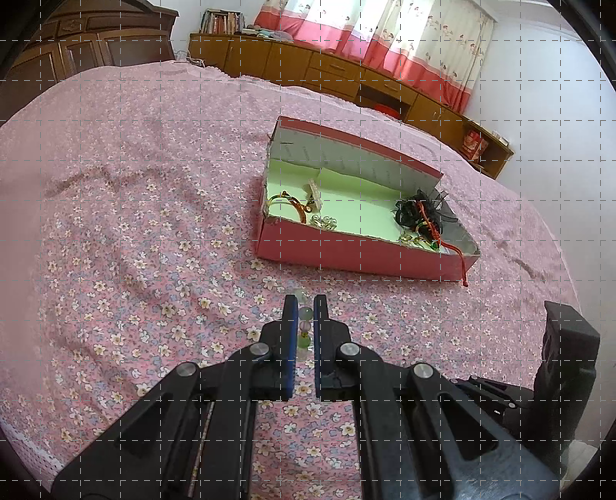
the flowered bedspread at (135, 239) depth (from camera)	0.170 metres
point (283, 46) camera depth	1.453 metres
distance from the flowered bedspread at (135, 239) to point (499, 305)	0.443 metres
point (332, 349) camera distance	0.077 metres
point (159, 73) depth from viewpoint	0.524 metres
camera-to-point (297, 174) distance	0.307 metres
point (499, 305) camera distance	0.244 metres
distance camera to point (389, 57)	1.735 metres
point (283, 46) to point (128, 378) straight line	2.212 metres
